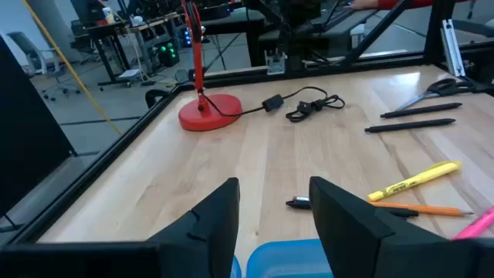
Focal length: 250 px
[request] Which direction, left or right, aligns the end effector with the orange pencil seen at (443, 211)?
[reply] That's right.
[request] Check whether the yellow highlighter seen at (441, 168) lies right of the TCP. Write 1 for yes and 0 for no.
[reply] 1
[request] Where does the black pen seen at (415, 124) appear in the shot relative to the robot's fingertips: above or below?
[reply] The black pen seen at (415, 124) appears above the robot's fingertips in the shot.
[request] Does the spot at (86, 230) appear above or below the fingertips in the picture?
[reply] The spot at (86, 230) appears below the fingertips in the picture.
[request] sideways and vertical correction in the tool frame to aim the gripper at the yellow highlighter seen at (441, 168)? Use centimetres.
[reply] It's 24 centimetres right and 9 centimetres down in the gripper's frame.
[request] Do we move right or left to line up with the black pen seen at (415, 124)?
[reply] My answer: right.
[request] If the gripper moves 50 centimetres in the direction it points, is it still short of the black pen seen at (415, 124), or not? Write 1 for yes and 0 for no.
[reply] 0
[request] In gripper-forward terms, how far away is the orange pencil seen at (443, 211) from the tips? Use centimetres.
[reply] About 14 centimetres along the axis.
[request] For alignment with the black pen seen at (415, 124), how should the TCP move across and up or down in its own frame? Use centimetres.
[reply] The alignment correction needed for the black pen seen at (415, 124) in the gripper frame is 27 centimetres right and 6 centimetres down.
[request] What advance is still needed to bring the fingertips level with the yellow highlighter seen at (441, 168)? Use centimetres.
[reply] 19 centimetres or so.
